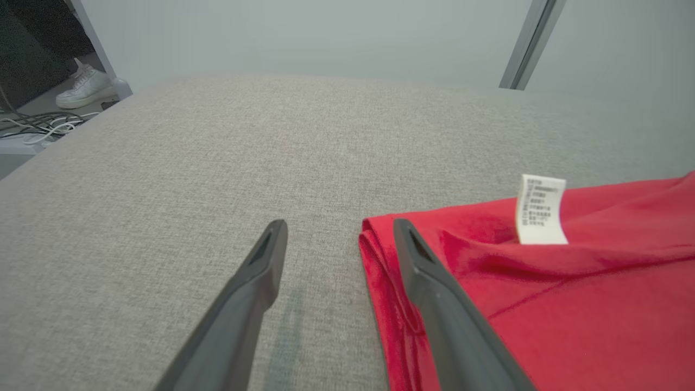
To place the red cloth at (592, 292) at the small white label, would a person move it down or up in the picture?
a) up
b) down
Answer: a
Would the small white label need to be nudged right or left to be horizontally centred in the image?
a) left
b) right
Answer: a
Tell me: right or left, which way does the red cloth at (592, 292) have to move to be centred across the width of the photo?
a) right
b) left
Answer: b
